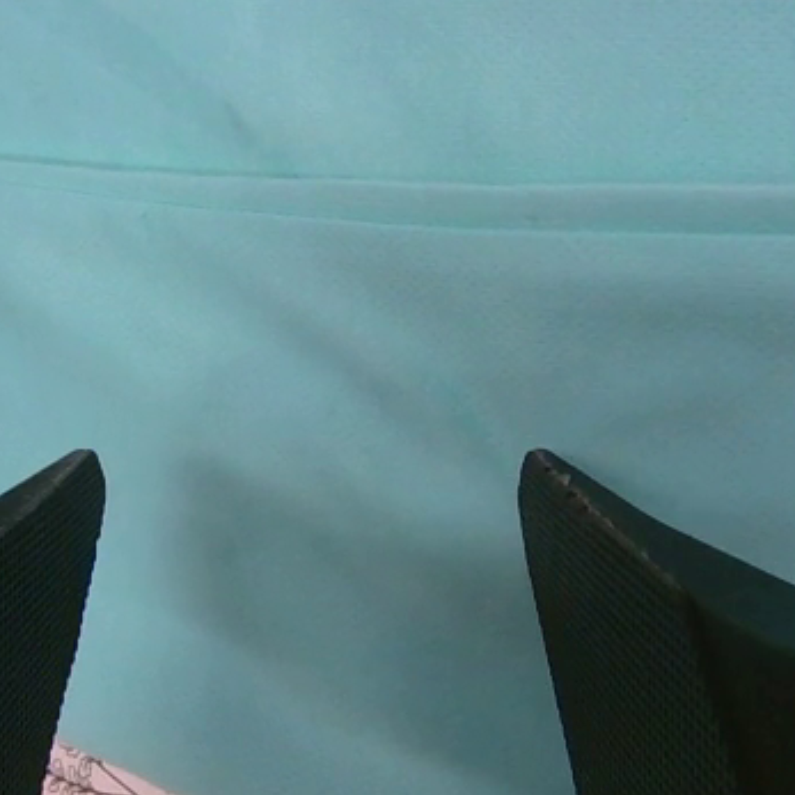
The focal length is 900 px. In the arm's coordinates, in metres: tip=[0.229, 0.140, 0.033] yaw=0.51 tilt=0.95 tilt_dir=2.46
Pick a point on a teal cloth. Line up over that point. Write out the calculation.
Teal cloth: at (736, 271)
Where the gripper would land: (353, 459)
Gap right in the image ≈ 0.064 m
Gap up in the image ≈ 0.032 m
Image right, in the arm's axes = (cos(yaw), sin(yaw)) = (cos(0.51), sin(0.51)) = (0.873, 0.488)
Image up, in the arm's axes = (-sin(yaw), cos(yaw)) = (-0.488, 0.873)
Move = gap right × image right + gap up × image up = 0.064 × (0.873, 0.488) + 0.032 × (-0.488, 0.873) = (0.040, 0.059) m
Target = tip + move = (0.229, 0.140) + (0.040, 0.059) = (0.269, 0.199) m
Distance to move = √(0.040² + 0.059²) = 0.071 m
Lined up before moving (within 0.02 m)? 0.071 ≥ 0.02, so no
